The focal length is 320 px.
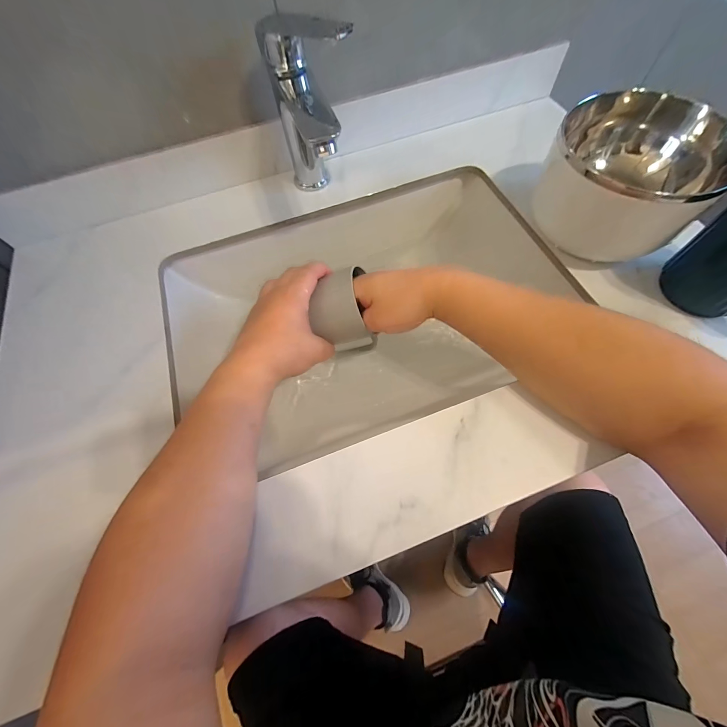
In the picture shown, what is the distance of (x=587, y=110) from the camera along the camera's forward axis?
30.0 cm

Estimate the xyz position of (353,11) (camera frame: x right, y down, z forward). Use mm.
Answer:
(-56, -1953, 1748)

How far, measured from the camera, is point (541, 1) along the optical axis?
166.8cm

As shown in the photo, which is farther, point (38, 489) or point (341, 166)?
point (341, 166)

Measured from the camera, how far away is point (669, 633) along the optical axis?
1.387 ft

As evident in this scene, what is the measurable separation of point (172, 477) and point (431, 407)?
0.823 ft

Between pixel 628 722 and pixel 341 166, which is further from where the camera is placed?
pixel 341 166

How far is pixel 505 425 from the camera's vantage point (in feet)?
0.925

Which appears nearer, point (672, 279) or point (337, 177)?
point (672, 279)

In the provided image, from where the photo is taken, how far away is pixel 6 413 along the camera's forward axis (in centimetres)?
30.5

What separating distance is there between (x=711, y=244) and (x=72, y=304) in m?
0.660

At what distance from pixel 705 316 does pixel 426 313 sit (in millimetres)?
280

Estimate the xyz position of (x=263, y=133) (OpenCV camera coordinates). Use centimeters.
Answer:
(-12.7, -29.3, 40.1)

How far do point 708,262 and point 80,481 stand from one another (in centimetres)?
59.5

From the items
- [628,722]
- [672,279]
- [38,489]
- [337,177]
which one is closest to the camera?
[628,722]

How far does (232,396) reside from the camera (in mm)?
259

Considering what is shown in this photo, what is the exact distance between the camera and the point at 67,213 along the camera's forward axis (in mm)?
413

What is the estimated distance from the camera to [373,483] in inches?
10.55

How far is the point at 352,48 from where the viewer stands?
5.806 ft

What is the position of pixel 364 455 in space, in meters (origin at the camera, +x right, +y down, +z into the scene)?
(0.001, 0.081, 0.276)

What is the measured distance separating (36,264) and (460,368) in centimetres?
55.3

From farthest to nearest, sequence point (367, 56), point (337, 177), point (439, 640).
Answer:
point (367, 56)
point (439, 640)
point (337, 177)

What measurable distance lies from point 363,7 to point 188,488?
2.554m
